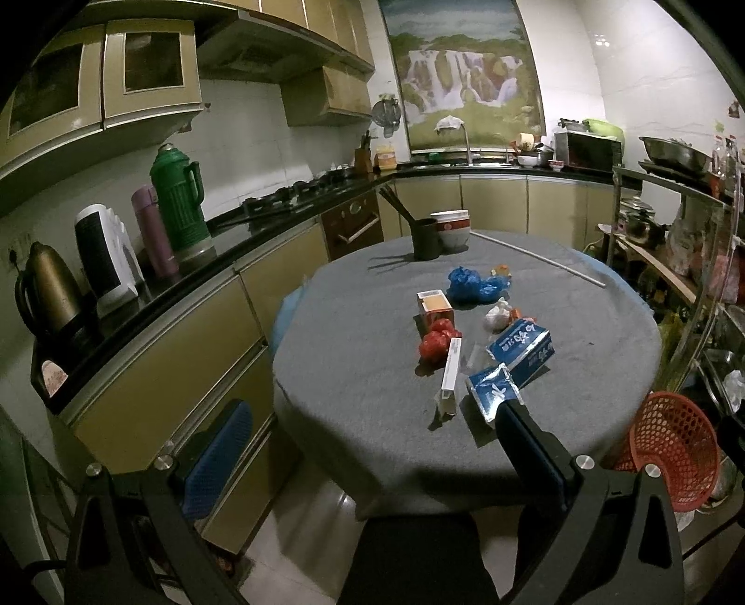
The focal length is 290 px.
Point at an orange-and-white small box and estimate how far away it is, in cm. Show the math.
Position in the image: (436, 307)
Endpoints: (419, 311), (451, 306)
Apparent size = √((451 − 419)² + (311 − 306)²) = 32 px
Real size ≈ 5.4 cm
Depth = focal length × real size / apparent size = 290 × 5.4 / 32 = 48.9 cm
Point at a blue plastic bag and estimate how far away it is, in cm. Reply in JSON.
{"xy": [466, 288], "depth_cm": 51.5}
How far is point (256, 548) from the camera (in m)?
0.62
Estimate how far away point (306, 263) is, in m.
0.90
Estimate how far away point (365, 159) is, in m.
2.09
